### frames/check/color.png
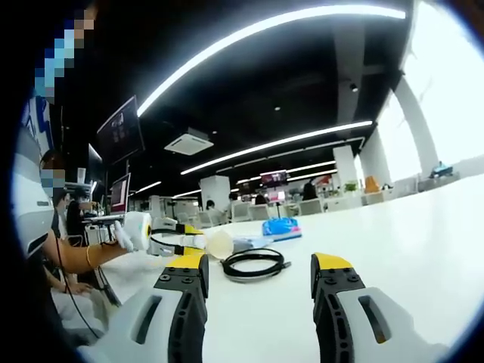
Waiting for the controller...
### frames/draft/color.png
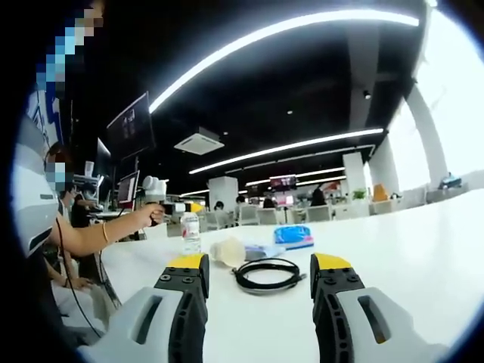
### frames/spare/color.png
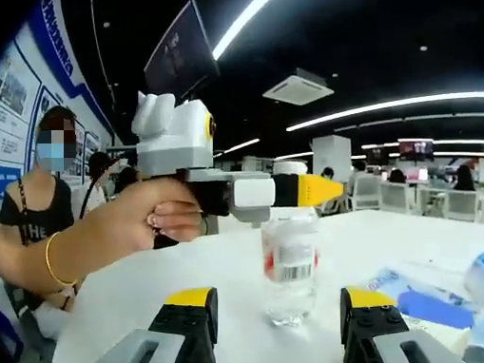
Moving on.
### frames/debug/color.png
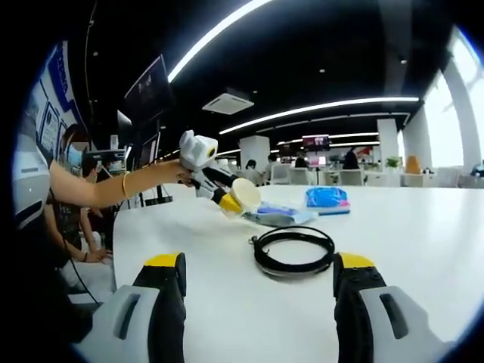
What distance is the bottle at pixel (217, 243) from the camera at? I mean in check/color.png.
about 0.39 m
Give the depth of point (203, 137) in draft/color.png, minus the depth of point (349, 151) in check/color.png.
-1.57 m
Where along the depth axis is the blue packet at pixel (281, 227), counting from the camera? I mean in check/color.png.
about 0.54 m
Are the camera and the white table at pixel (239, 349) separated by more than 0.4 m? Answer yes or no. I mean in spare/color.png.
no
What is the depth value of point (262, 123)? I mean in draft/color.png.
about 3.70 m
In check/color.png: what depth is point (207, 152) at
about 4.90 m
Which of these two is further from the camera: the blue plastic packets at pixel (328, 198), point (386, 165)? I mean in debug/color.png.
point (386, 165)
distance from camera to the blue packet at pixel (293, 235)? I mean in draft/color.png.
about 0.51 m
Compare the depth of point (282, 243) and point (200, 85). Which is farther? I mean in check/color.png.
point (200, 85)
